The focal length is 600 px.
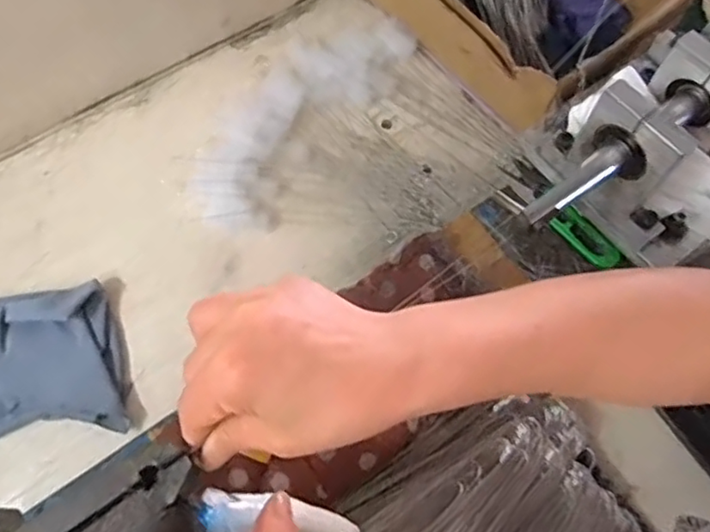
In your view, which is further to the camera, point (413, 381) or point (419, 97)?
point (419, 97)

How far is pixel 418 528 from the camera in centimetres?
40.4

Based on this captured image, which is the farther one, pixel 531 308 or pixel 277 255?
pixel 277 255

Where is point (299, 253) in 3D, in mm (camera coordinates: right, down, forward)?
(-48, -12, 514)

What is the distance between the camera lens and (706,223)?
0.434 m

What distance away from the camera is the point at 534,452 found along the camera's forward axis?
0.409 m

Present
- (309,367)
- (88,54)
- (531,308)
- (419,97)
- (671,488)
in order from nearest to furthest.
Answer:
(309,367)
(531,308)
(671,488)
(88,54)
(419,97)

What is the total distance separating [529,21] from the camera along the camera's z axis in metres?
0.549

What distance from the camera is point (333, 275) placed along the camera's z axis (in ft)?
1.668

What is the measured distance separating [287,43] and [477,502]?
430 millimetres

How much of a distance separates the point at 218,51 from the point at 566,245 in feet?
1.268

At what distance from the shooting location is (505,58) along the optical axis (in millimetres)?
485

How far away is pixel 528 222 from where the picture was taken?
1.188 ft

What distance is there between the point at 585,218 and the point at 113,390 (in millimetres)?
385

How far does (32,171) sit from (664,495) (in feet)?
1.926

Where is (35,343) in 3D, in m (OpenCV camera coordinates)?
(-0.248, 0.058, 0.468)

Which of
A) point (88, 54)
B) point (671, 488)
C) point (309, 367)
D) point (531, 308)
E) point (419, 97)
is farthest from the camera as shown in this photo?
point (419, 97)

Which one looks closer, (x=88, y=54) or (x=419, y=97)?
(x=88, y=54)

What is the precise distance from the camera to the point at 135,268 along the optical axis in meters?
0.509

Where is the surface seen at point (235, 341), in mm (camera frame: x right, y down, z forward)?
(-51, 31, 259)

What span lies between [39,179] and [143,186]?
104 millimetres

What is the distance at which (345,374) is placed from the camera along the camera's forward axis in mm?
260

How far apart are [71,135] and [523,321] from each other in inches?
18.51
